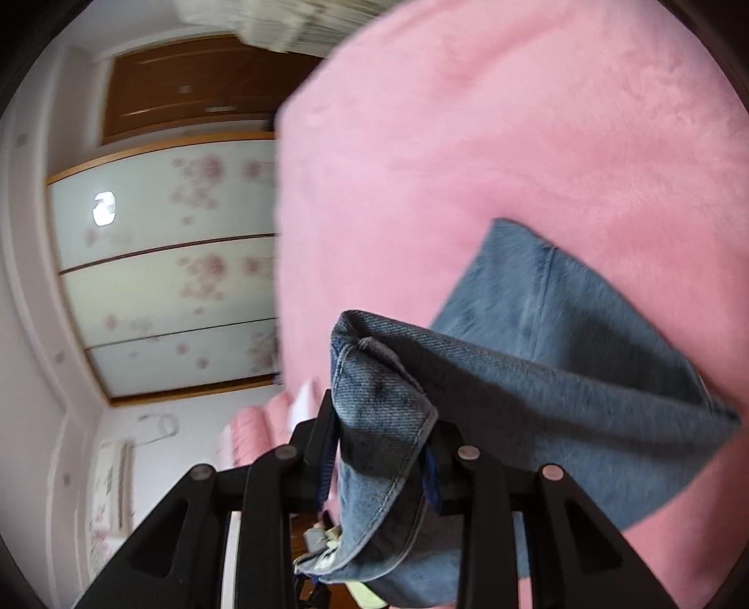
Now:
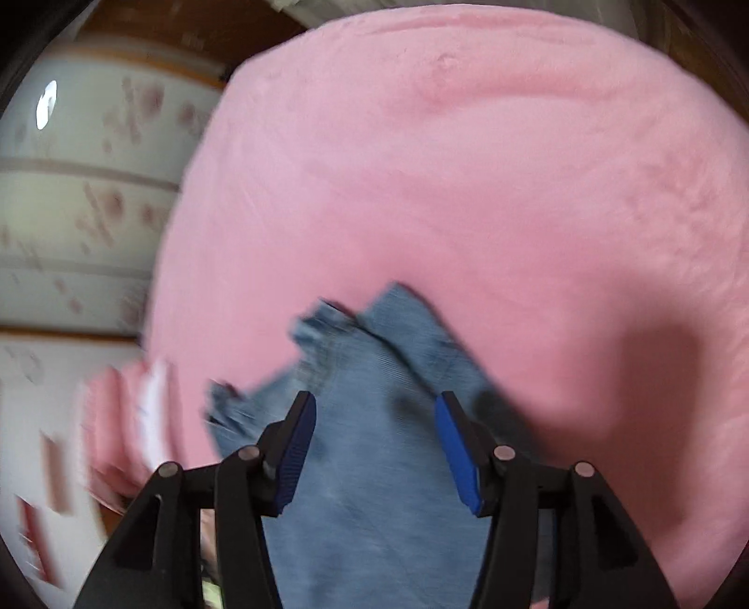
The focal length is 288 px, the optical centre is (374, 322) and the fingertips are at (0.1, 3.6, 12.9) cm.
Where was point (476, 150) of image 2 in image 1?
[506, 101]
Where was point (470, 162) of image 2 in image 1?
[506, 111]
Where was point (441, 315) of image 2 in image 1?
[534, 228]
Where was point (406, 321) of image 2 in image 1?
[510, 244]
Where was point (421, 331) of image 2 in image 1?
[525, 246]
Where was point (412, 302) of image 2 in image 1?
[511, 226]
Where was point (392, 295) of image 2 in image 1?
[496, 227]
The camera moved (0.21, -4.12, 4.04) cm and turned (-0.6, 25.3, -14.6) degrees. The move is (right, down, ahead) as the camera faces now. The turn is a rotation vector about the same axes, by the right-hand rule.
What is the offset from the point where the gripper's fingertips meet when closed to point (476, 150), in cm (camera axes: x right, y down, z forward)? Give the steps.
Match in image 1: (506, 101)
Lens distortion: too large to triangulate
Estimated depth ≈ 14.4 cm
Right of the camera ≈ 6.2 cm
Down from the camera ≈ -10.4 cm
From the fingertips = (right, down, depth) − fingertips = (6.2, -10.4, 14.4) − (0.1, 3.6, 12.9) = (6.1, -14.0, 1.5) cm
Between the fingers? no
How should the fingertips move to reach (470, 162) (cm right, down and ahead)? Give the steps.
Match in image 1: (506, 111)
Lens distortion: too large to triangulate
Estimated depth ≈ 14.8 cm
Right of the camera ≈ 5.8 cm
Down from the camera ≈ -9.7 cm
From the fingertips = (right, down, depth) − fingertips = (5.8, -9.7, 14.8) − (0.1, 3.6, 12.9) = (5.7, -13.3, 1.9) cm
Between the fingers? no
